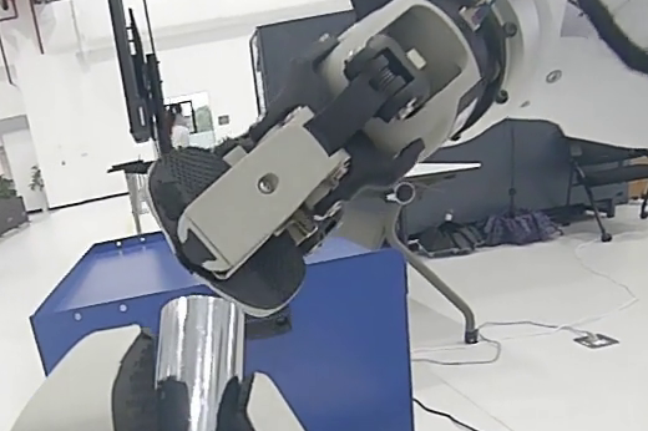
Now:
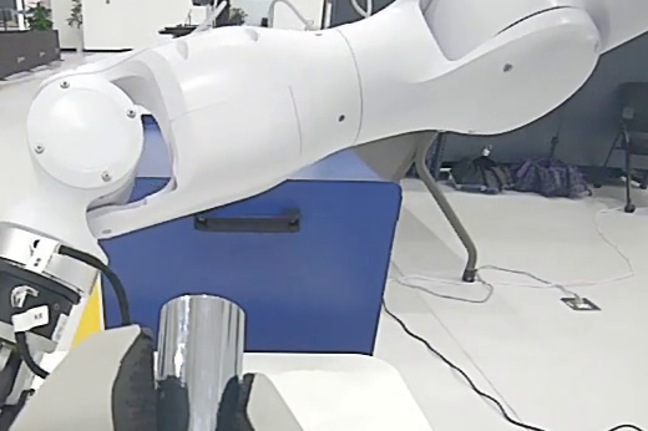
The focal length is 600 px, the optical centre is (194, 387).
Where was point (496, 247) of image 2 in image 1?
[489, 303]
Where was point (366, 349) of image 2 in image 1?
out of view
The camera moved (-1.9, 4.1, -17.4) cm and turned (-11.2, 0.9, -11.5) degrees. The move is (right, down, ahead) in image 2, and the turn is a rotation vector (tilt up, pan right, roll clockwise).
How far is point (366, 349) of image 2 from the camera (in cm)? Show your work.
In image 1: out of view, so can't triangulate
Depth by eye ≈ 87.4 cm
